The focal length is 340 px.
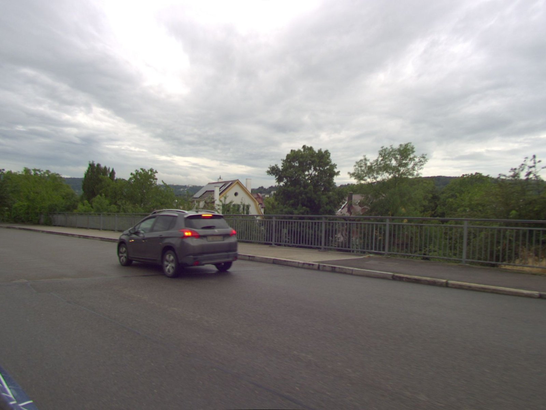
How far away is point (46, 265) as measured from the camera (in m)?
9.26

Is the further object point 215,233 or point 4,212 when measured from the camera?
point 4,212

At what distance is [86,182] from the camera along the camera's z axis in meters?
36.1

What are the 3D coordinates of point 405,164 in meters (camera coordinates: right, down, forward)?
(14.83, -4.37, 38.22)

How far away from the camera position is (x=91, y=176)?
3608cm

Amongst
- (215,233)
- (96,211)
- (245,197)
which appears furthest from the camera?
(245,197)

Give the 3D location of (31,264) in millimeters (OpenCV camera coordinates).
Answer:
(-6679, 1609, 9351)

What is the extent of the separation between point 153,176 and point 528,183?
109ft

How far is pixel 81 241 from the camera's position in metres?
17.9

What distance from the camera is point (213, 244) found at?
6848 millimetres

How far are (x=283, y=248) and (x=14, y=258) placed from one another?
352 inches

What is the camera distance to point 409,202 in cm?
3610

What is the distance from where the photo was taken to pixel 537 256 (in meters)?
9.60

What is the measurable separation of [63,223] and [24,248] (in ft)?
53.6

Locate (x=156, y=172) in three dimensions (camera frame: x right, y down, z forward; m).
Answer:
(-12.74, -3.45, 36.93)

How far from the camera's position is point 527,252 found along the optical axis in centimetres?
965

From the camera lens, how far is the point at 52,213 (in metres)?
30.9

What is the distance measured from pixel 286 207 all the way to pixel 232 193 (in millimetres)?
16791

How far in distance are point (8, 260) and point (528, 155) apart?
1620 centimetres

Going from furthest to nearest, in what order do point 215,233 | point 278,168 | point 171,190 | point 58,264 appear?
point 171,190 > point 278,168 > point 58,264 > point 215,233

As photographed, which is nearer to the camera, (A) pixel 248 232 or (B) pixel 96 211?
(A) pixel 248 232

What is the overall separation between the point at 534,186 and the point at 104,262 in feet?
42.6

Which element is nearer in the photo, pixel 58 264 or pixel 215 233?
pixel 215 233
